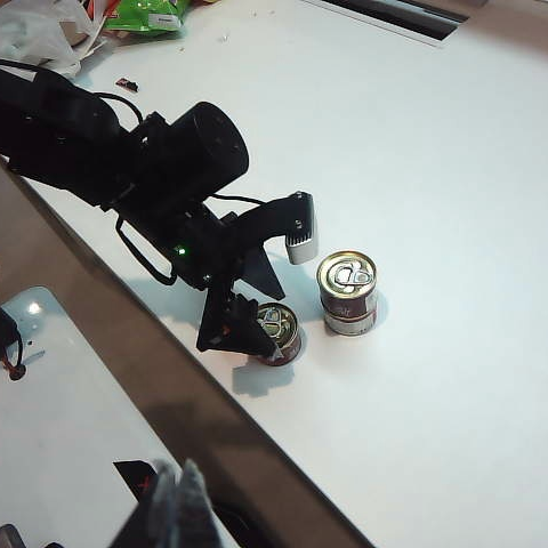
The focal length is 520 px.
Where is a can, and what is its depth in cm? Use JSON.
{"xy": [279, 320], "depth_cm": 51.0}
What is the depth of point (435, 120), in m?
0.660
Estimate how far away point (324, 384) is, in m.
0.502
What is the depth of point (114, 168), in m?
0.396
